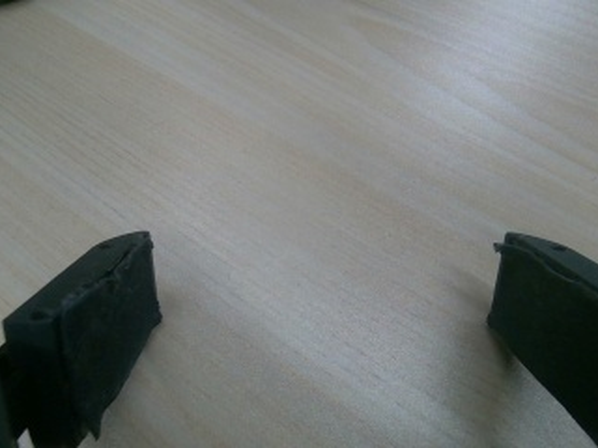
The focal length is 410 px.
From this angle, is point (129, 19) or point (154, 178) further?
point (129, 19)

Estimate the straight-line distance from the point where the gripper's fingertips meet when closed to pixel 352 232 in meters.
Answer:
0.011

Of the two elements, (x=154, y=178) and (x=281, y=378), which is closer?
(x=281, y=378)

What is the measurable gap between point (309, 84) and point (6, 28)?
119 mm

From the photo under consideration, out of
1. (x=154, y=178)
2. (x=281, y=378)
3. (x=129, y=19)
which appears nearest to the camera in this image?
(x=281, y=378)

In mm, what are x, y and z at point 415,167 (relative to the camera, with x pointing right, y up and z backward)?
(36, 18, -127)

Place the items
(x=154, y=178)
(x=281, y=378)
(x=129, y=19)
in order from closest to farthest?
(x=281, y=378) → (x=154, y=178) → (x=129, y=19)

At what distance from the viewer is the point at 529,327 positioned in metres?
0.078

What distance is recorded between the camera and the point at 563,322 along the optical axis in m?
0.070

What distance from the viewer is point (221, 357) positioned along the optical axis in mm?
98

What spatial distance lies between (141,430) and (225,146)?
0.082 m

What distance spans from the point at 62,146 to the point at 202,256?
6.1 cm

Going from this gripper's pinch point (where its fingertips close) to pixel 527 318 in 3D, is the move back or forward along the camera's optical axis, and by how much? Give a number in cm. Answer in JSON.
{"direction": "back", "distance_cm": 3.4}

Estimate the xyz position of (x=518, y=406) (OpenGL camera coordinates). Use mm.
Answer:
(51, -43, -96)

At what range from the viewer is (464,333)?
0.339 ft

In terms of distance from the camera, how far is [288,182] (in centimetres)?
12.3

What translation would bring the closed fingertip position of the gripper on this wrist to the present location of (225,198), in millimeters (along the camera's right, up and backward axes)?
(-27, 14, -7)

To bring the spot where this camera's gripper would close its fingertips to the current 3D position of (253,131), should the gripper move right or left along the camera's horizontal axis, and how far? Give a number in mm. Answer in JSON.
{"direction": "left", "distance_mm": 20}

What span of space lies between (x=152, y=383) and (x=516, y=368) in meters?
0.088

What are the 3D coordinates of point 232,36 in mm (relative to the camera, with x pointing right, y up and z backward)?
(-25, 71, -153)

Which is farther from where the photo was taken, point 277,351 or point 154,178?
point 154,178

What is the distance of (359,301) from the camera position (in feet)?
0.349

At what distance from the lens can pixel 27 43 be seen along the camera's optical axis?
0.485 feet

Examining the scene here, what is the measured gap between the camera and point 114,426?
90mm

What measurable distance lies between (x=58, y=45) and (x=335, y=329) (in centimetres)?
14.3

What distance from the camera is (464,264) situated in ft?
0.369

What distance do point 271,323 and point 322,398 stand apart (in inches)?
0.84
